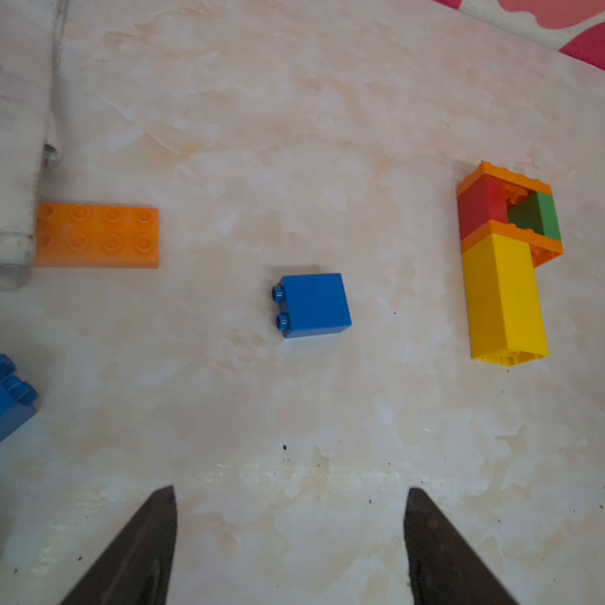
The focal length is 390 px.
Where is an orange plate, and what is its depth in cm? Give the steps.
Pixel: (83, 234)
Endpoints: (96, 267), (97, 205)
Span in the image = √((97 - 96)² + (267 - 205)²) = 62 px
Actual span ≈ 3.3 cm
Depth = focal length × actual span / span in the image = 390 × 3.3 / 62 = 20.8 cm
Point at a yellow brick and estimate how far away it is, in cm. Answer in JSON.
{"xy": [500, 282], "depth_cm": 25.6}
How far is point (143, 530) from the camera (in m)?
0.077
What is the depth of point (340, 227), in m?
0.273
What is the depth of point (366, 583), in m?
0.199
